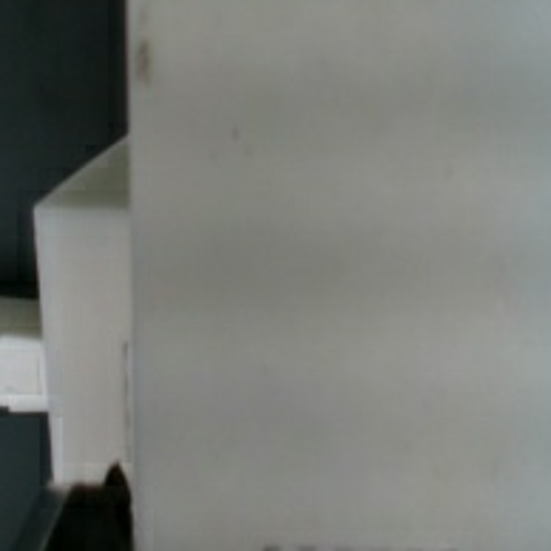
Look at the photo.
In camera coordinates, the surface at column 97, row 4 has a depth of 215 mm.
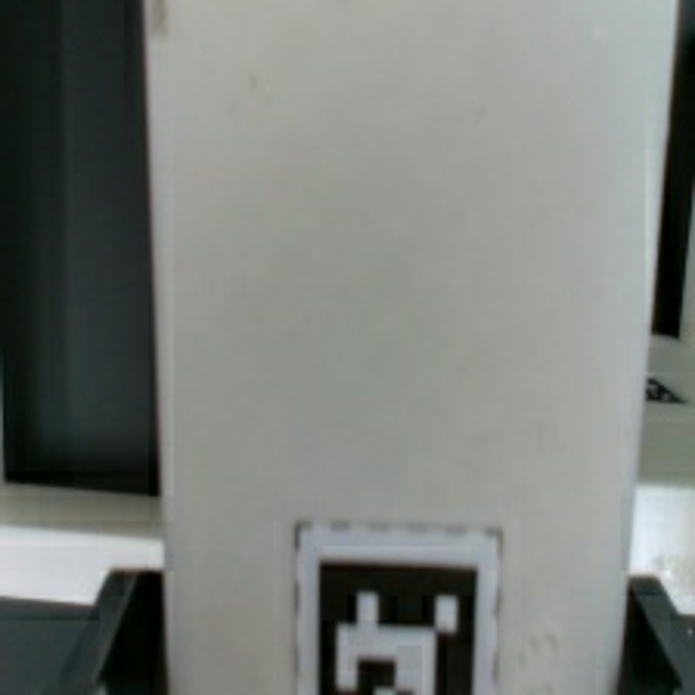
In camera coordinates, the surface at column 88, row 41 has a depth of 232 mm.
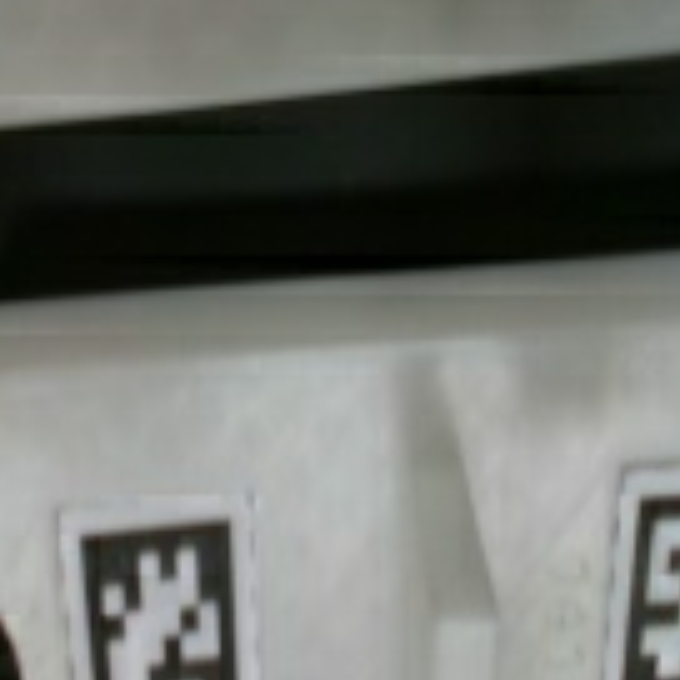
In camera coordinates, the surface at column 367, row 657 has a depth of 112 mm.
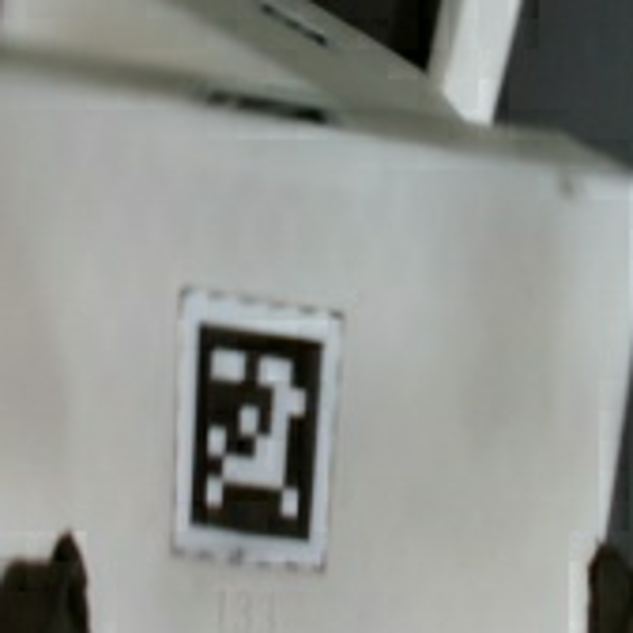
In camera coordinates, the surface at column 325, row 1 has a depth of 251 mm.
